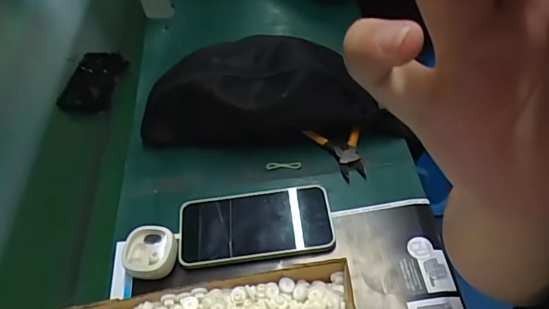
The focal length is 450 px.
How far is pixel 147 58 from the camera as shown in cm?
61.1

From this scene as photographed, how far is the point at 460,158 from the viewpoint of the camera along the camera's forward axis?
0.464 feet

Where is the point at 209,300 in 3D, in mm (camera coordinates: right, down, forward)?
(-56, 126, 390)

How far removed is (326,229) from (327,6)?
0.382 metres

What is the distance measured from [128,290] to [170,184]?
123 mm

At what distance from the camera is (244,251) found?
0.457m

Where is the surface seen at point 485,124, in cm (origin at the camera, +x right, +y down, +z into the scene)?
(6.3, -0.9, 13.5)

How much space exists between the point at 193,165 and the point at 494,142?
42.3 centimetres

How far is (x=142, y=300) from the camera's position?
0.391 metres

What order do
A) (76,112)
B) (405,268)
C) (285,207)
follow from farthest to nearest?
(76,112), (285,207), (405,268)

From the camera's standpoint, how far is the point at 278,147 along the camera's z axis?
53.7 centimetres

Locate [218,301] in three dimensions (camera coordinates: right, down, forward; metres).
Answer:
(-0.048, 0.126, 0.389)

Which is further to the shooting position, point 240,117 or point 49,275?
point 49,275

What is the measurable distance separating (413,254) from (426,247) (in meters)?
0.015

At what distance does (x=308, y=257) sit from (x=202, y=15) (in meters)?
0.477

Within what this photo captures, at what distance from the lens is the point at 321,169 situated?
0.522 metres

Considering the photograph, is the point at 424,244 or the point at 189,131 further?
the point at 189,131

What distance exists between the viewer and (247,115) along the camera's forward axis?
506 millimetres

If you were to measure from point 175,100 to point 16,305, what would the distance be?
15.25 inches

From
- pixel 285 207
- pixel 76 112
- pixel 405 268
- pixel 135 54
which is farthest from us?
pixel 135 54

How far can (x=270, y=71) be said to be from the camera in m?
0.503

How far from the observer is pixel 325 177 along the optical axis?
1.691ft

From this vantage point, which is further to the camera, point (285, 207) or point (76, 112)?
point (76, 112)
